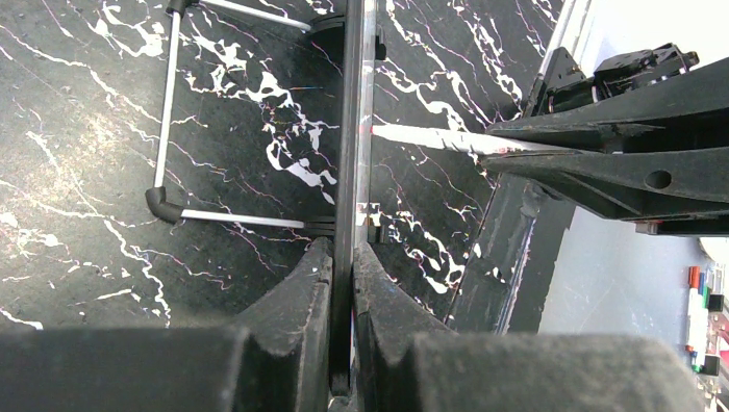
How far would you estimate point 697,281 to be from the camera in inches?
29.36

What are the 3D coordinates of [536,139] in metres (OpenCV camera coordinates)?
(0.088, -0.034, 0.232)

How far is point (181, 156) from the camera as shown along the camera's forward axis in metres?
0.282

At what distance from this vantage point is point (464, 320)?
41.5cm

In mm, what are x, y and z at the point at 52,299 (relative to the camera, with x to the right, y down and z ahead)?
(-166, 50, 232)

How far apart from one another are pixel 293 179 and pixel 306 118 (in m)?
0.050

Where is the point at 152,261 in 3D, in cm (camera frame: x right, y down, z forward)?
(-12.7, 3.3, 26.4)

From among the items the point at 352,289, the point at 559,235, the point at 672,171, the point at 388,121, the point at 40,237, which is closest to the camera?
the point at 352,289

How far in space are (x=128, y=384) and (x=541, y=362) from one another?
29 millimetres

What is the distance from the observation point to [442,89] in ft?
1.446

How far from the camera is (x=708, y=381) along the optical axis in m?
0.691

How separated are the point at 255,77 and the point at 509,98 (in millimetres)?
306

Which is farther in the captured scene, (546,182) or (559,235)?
(559,235)

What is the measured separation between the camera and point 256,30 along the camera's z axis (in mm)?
326

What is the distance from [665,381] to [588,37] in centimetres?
72.2

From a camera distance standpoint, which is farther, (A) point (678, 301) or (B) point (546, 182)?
(A) point (678, 301)

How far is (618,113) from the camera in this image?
0.203m

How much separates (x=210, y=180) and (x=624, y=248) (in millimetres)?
562

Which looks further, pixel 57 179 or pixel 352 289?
pixel 57 179

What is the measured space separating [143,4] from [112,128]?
3.40 inches

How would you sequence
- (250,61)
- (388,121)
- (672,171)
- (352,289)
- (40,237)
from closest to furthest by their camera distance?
1. (352,289)
2. (672,171)
3. (40,237)
4. (250,61)
5. (388,121)

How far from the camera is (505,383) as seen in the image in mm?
31

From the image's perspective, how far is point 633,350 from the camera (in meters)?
0.033
